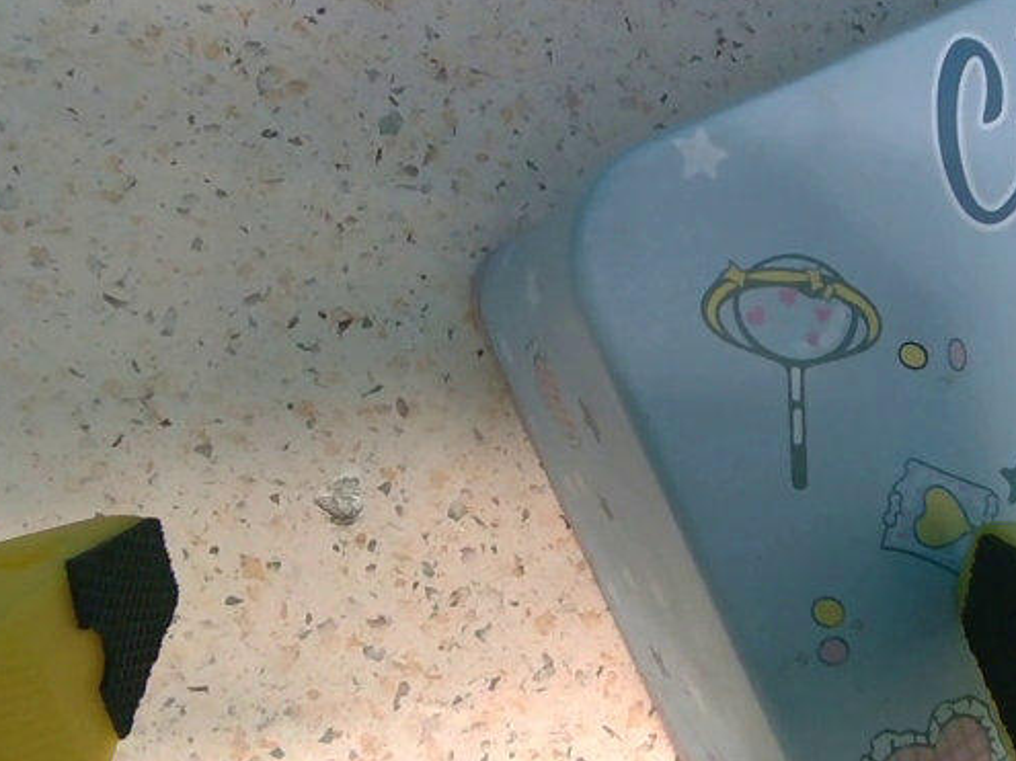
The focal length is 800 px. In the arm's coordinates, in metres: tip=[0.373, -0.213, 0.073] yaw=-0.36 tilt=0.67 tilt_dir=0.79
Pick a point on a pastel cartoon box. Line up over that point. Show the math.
Pastel cartoon box: pixel (879, 312)
Spot straight below the gripper: (461, 489)
Offset right in the image ~ 0.035 m
Offset up in the image ~ 0.029 m
Image right, in the arm's axes = (cos(yaw), sin(yaw)) = (cos(-0.36), sin(-0.36)) = (0.936, -0.352)
Image up, in the arm's axes = (-sin(yaw), cos(yaw)) = (0.352, 0.936)
Move = offset right * image right + offset up * image up = 0.035 * (0.936, -0.352) + 0.029 * (0.352, 0.936) = (0.043, 0.015) m
New position = tip + move = (0.373, -0.213) + (0.043, 0.015) = (0.416, -0.198) m
Length of the move = sqrt(0.043**2 + 0.015**2) = 0.046 m
Lined up to begin with (within 0.02 m)? 0.046 >= 0.02, so no
